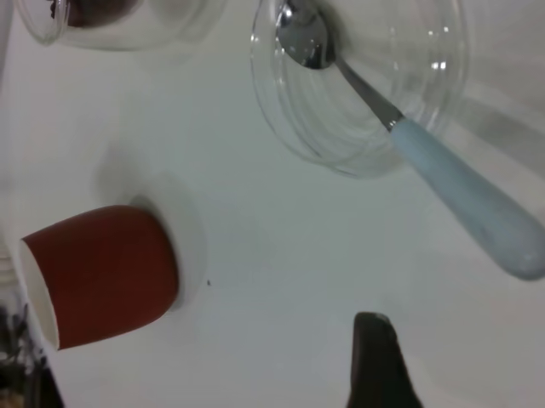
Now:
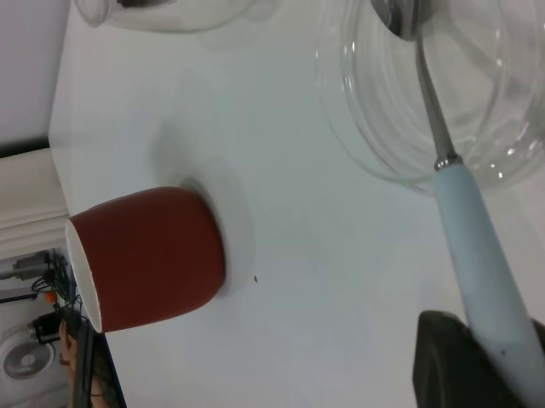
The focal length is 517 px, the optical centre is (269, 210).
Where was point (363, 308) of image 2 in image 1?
[308, 291]
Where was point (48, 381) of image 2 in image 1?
out of view
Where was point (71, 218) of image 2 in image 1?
[24, 238]
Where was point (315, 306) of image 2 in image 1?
[266, 298]
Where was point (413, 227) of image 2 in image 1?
[345, 207]
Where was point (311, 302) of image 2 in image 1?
[262, 295]
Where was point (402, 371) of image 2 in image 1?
[346, 341]
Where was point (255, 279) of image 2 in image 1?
[208, 283]
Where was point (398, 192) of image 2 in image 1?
[329, 179]
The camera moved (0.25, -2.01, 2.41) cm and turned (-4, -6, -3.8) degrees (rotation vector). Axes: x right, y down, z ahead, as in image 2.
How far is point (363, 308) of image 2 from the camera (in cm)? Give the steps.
Same point in image 1: (308, 291)
Lens distortion: small
Without the rotation = (308, 291) rotated by (4, 6, 3.8) degrees = (358, 259)
Parallax in y = 259 - 308 = -49 px
Pixels from centre = 259 - 210 = 49 px
Depth = (focal length * move down - pixels from centre * move ahead) / parallax = (517 * (-2.01) - 49 * 2.41) / (-49) = (-1039.17 - 118.09) / (-49) = -1157.26 / (-49) = 23.6 cm
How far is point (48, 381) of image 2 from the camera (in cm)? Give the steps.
Same point in image 1: out of view, so can't triangulate
Depth by eye ~ 308.3 cm
